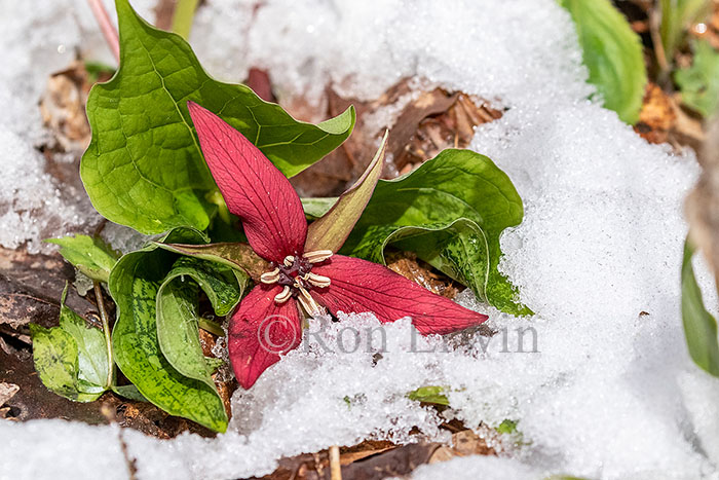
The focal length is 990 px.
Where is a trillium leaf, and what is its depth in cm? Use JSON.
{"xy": [146, 343], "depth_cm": 24.3}
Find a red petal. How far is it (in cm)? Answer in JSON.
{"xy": [388, 296], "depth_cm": 23.9}
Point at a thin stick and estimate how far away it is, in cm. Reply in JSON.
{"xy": [106, 332], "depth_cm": 25.9}
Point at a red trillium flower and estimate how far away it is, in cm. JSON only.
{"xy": [299, 262], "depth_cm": 24.2}
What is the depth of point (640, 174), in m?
0.286
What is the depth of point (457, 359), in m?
0.245
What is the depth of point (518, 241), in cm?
26.4
